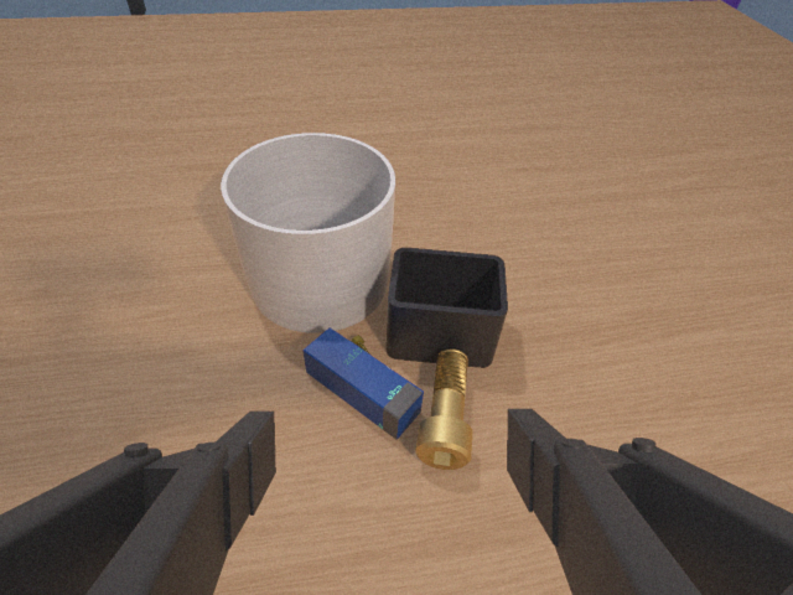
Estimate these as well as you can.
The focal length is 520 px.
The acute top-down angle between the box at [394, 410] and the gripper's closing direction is 39 deg.
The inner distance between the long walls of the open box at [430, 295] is 0.046 meters.
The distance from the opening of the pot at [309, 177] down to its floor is 0.090 meters.
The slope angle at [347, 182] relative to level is 89 deg.
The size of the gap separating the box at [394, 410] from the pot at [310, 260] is 0.015 meters.
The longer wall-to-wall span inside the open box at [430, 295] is 0.065 meters.
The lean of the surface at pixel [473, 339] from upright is 0 deg.
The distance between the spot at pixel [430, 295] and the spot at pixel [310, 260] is 0.102 meters.
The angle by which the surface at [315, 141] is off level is 88 deg.
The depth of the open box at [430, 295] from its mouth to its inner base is 0.049 meters.
